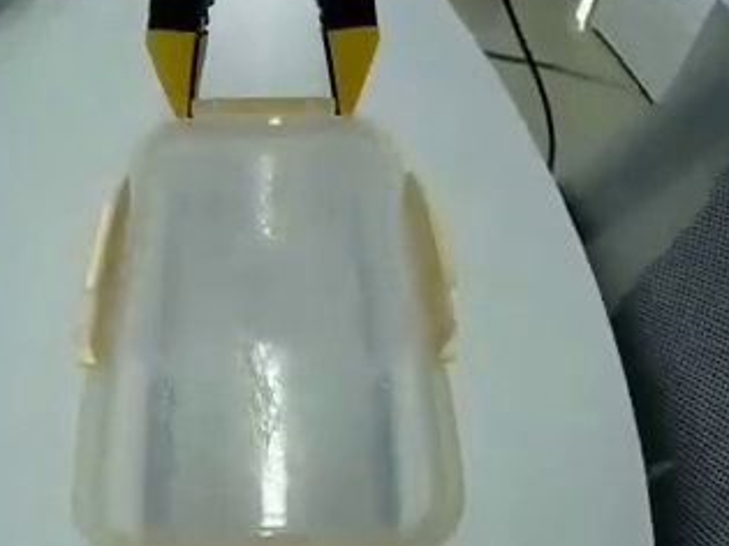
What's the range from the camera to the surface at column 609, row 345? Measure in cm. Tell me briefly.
The camera is 26.8 cm from the surface at column 609, row 345.
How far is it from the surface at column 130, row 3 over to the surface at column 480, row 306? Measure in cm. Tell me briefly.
Around 45.3 cm, point to point.
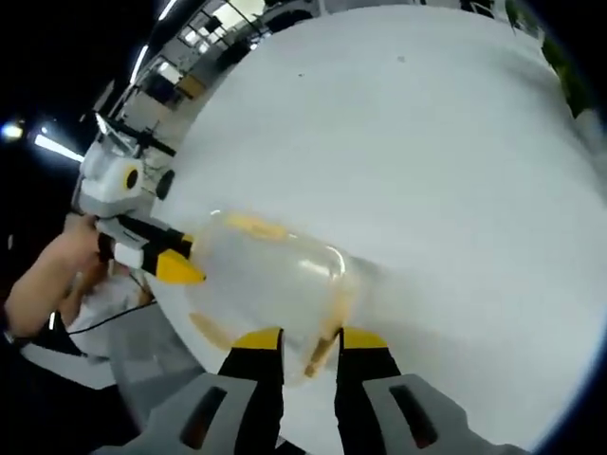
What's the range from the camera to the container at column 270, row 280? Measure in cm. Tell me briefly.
The camera is 21.5 cm from the container at column 270, row 280.
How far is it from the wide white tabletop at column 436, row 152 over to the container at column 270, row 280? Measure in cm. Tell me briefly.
Around 23.3 cm, point to point.
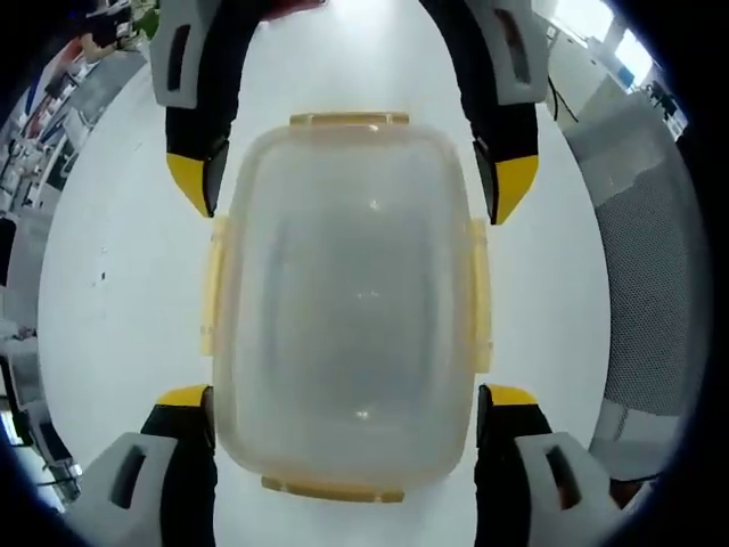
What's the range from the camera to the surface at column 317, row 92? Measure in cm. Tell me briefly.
The camera is 20.0 cm from the surface at column 317, row 92.
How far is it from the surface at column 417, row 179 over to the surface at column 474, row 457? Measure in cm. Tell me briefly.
Around 22.0 cm, point to point.
